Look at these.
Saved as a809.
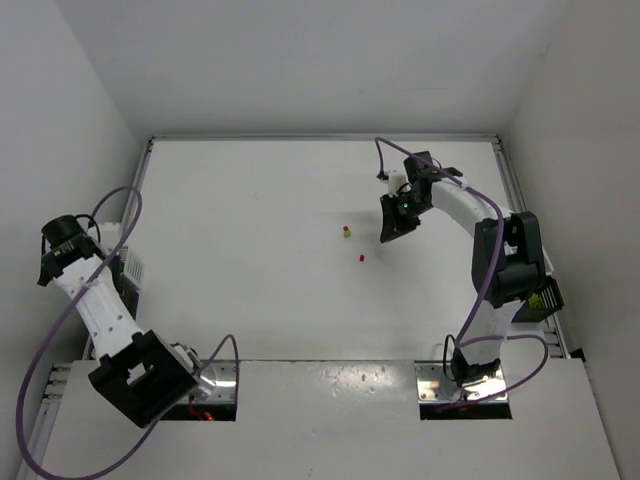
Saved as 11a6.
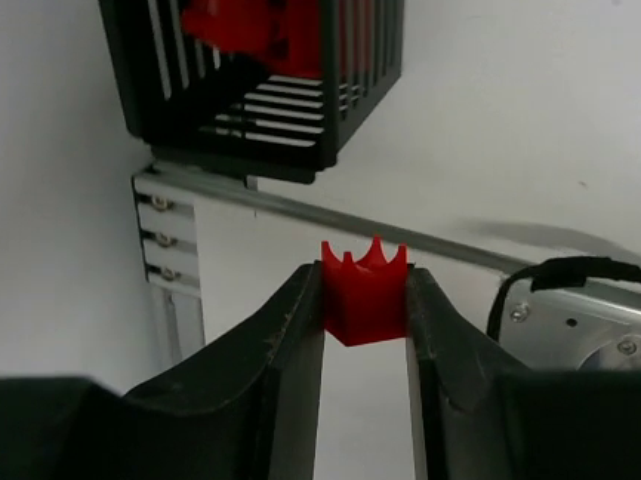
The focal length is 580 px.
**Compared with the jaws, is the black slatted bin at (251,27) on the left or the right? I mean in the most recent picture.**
left

